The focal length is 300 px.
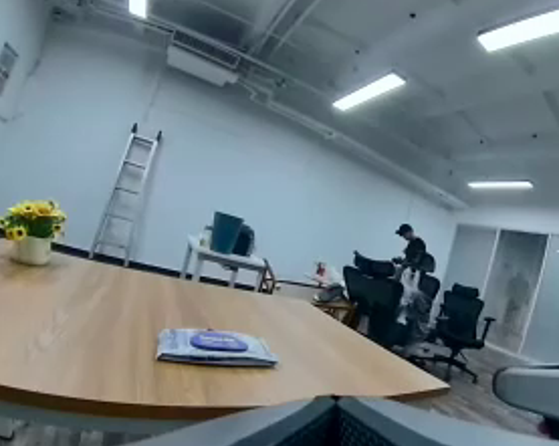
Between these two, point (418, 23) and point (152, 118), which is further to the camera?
point (152, 118)

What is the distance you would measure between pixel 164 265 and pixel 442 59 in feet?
15.211

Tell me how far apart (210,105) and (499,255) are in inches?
231.50

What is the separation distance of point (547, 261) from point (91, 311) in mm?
6261

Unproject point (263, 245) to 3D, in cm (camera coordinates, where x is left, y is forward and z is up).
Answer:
(25.7, 477.6, -34.4)

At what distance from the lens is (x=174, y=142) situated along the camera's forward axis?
428.7 centimetres

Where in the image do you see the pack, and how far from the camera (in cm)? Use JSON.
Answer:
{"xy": [218, 346], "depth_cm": 53.8}

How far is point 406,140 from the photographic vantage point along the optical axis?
191.05 inches

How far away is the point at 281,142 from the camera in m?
4.876

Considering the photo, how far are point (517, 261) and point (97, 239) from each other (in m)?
6.926

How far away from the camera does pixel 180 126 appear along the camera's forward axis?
14.155 ft

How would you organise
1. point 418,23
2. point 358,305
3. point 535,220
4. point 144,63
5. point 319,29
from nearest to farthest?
point 358,305, point 418,23, point 319,29, point 144,63, point 535,220

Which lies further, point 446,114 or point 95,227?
point 446,114

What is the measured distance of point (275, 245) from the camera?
15.917 feet

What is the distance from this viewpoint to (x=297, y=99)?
14.745ft

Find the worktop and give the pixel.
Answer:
[31,327]

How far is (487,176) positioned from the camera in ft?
18.372

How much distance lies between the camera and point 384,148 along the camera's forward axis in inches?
202.62

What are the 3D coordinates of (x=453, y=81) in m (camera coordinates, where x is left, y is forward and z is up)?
(-2.336, 3.627, 2.030)
